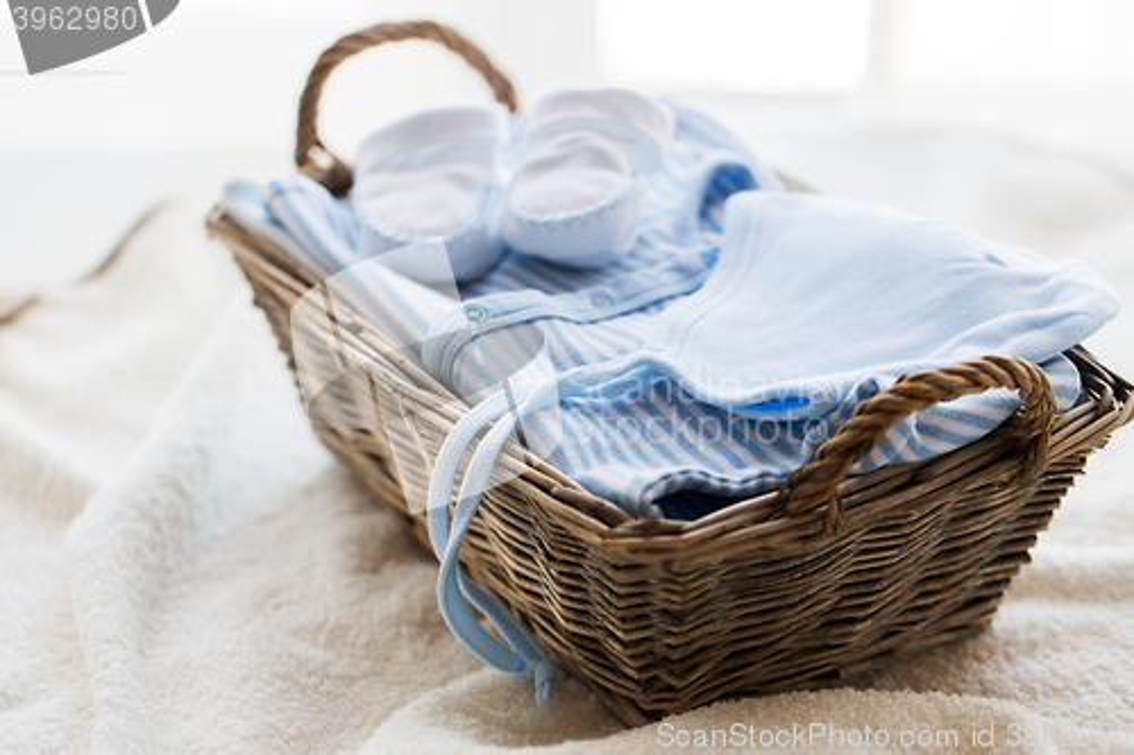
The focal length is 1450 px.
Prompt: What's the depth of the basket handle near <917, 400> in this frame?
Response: 420 mm

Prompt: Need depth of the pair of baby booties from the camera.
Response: 604 mm

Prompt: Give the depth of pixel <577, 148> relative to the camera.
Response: 620 mm

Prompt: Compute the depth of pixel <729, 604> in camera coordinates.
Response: 455 mm

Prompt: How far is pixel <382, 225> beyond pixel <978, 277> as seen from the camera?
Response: 96 mm

